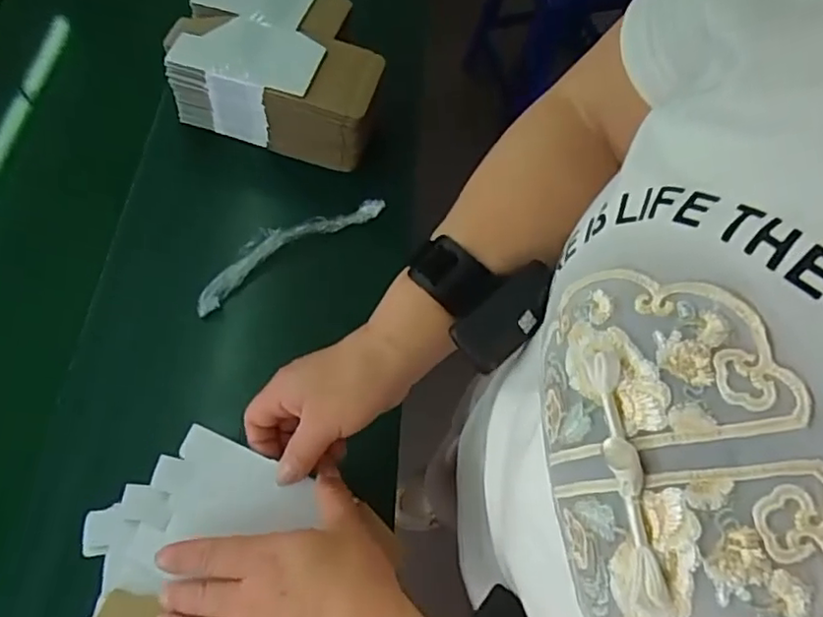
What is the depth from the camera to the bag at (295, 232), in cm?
60.1
